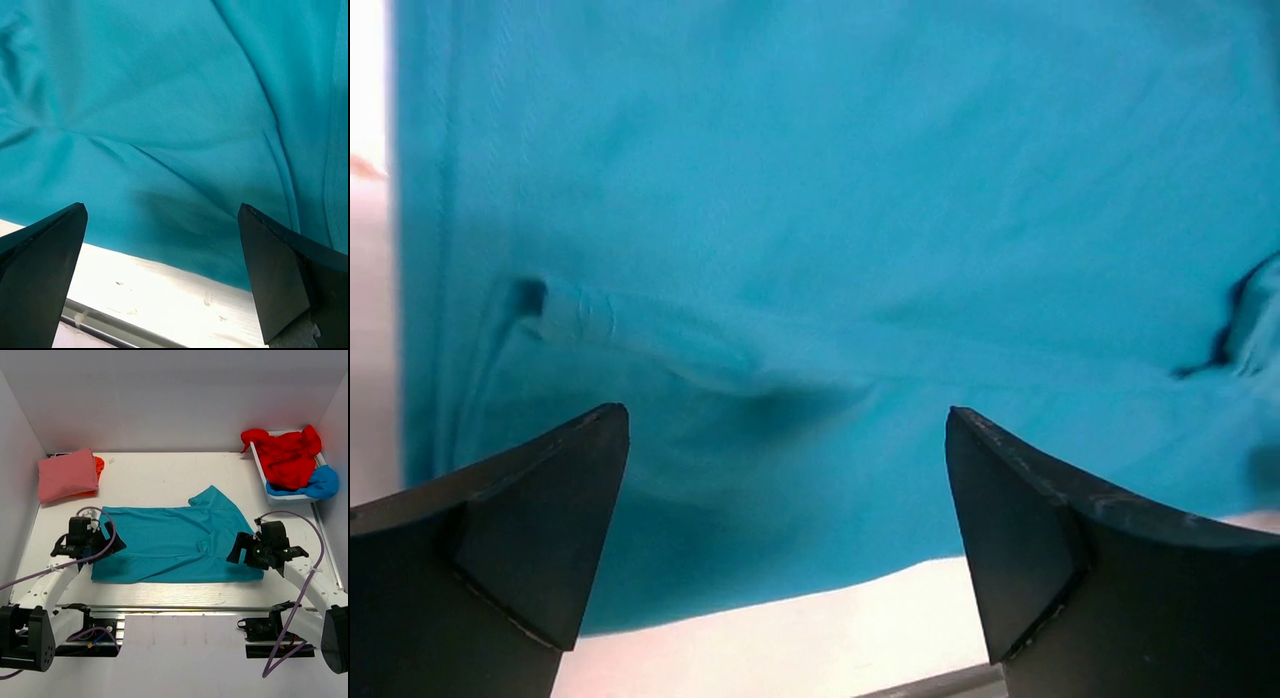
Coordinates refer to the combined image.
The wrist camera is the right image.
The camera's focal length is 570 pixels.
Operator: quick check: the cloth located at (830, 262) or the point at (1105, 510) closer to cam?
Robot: the point at (1105, 510)
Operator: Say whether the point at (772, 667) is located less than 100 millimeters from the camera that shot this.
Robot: no
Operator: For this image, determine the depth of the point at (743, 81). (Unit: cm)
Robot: about 17.0 centimeters
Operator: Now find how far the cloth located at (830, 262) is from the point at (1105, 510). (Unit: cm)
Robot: about 13.8 centimeters
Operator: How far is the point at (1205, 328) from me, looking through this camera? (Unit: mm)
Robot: about 322 millimeters
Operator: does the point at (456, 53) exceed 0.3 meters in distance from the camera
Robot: no
